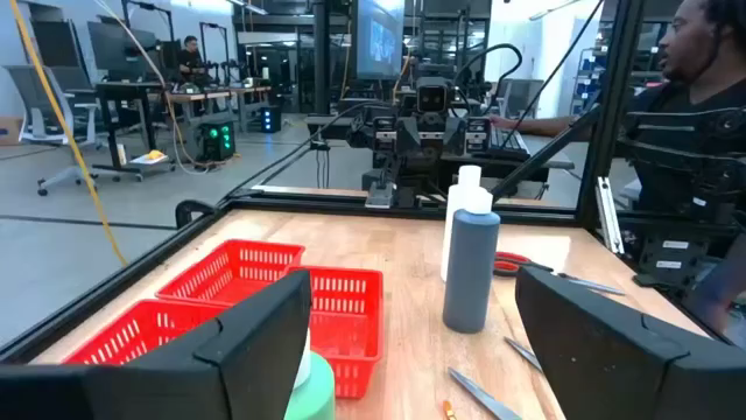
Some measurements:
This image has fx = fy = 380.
- A gripper heading camera-right to come level with the white cap near (478, 205) halts here. Which error is this, stopped short or overshot?
= stopped short
- Suppose you stand behind the camera facing the same way. Which shoulder, right or left, is the small red basket near (156, 320) farther from?
= right
